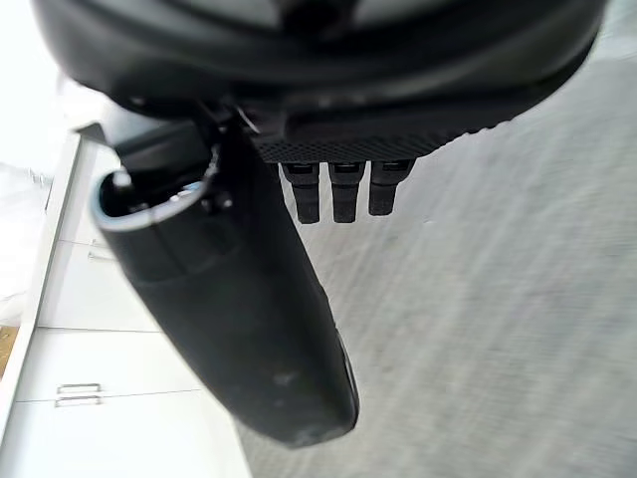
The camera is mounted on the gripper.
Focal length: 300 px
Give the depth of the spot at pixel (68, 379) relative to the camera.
42.2 in.
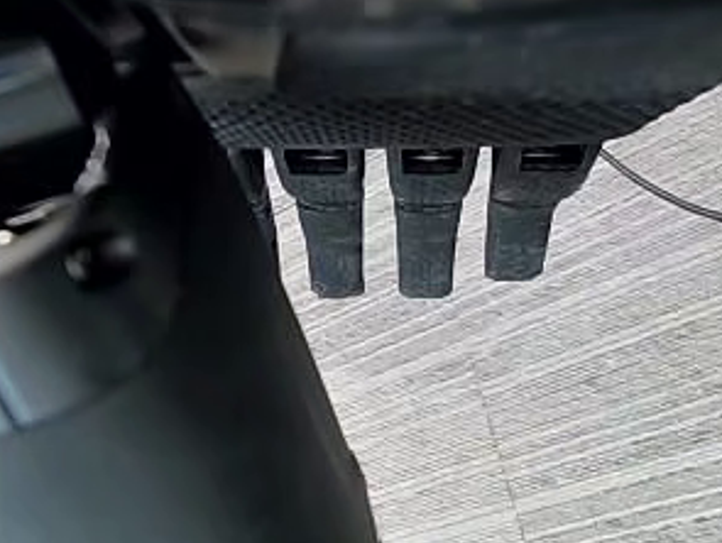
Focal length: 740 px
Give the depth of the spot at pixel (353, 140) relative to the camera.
3.7 in.
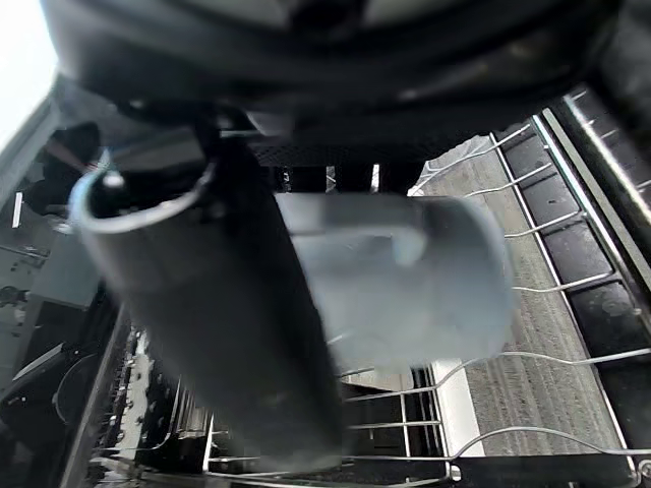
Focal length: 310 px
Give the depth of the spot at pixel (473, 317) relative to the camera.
3.9 in.
